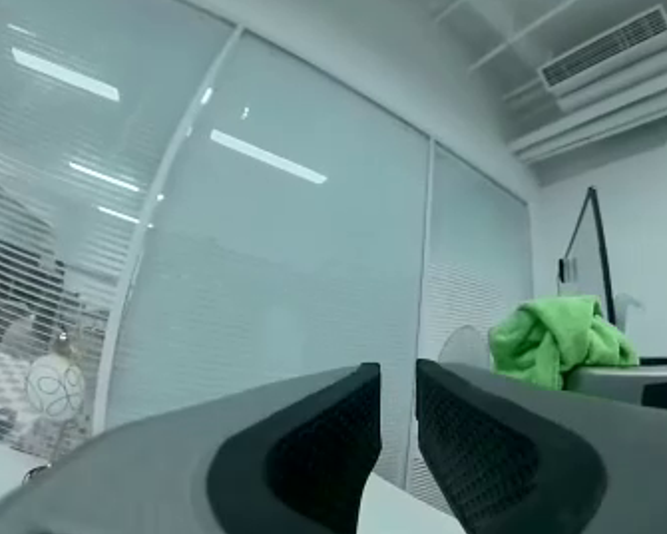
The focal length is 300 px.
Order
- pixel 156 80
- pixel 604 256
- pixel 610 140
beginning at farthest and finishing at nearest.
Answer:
pixel 610 140
pixel 156 80
pixel 604 256

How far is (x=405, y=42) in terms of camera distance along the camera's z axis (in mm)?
1416

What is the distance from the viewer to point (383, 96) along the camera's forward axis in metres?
1.287

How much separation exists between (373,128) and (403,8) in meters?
1.052

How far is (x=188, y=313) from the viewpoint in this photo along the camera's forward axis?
2.885 feet

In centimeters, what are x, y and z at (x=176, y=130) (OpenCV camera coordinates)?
(-52.2, -41.8, 87.4)

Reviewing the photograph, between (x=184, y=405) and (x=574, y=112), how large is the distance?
250.7 centimetres

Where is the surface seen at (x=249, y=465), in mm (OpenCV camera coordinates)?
(-19, 44, 63)

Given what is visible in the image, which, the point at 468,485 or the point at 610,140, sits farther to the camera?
the point at 610,140

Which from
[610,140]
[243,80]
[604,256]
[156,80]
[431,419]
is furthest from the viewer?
[610,140]

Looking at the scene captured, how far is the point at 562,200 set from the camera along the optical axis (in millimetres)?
1829

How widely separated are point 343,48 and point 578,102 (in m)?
1.548

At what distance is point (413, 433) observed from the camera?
47.06 inches

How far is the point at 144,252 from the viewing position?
83.0 cm

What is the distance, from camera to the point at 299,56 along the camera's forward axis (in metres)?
1.086

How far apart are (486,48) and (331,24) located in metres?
1.302

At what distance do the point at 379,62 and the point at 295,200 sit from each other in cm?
90.8

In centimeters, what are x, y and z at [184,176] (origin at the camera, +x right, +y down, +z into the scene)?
(-47.7, -26.9, 89.1)

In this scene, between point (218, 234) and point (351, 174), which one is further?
point (351, 174)

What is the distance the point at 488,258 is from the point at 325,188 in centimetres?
105.5

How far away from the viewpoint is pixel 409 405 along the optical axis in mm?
1198

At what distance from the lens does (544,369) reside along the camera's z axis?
157 mm

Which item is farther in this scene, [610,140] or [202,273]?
[610,140]
